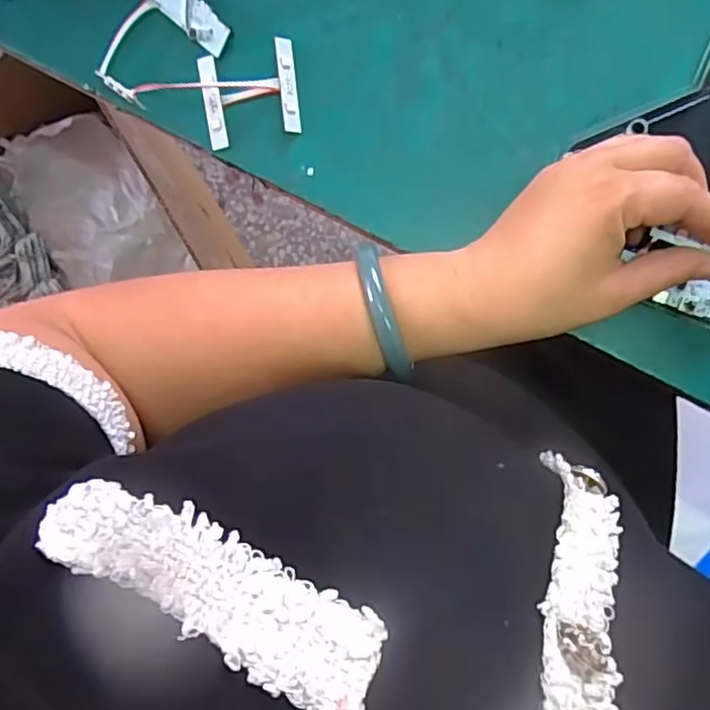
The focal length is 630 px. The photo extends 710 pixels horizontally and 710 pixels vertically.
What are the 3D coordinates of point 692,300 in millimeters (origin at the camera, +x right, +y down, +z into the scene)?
(174, -28, 326)

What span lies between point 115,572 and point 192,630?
0.83 inches

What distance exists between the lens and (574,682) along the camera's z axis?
17.2 cm

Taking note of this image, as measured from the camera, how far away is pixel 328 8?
368mm

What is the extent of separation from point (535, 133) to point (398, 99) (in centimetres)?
8.0

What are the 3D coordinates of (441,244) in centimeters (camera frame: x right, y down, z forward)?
(4.9, -6.3, 35.9)

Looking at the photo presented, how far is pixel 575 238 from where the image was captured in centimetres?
27.2

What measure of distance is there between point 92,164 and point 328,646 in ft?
2.604

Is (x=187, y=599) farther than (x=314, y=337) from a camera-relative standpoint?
No

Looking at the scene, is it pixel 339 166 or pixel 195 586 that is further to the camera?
pixel 339 166

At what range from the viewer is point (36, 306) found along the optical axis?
0.278 m

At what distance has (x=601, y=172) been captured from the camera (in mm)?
274

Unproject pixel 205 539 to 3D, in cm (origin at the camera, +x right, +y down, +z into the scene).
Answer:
(-3.7, 4.5, 15.6)

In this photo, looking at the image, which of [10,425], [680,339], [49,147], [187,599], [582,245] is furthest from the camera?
[49,147]

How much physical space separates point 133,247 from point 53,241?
0.128m

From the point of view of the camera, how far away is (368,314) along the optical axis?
0.982 ft

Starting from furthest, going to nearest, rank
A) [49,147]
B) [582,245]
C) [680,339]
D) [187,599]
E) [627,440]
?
[49,147]
[627,440]
[680,339]
[582,245]
[187,599]

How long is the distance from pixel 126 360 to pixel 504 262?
0.177 m

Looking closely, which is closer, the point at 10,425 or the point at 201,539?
the point at 201,539

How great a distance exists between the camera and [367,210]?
1.183 ft

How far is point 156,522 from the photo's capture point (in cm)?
15.3

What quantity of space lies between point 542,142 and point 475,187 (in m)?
0.044

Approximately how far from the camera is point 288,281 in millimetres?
300
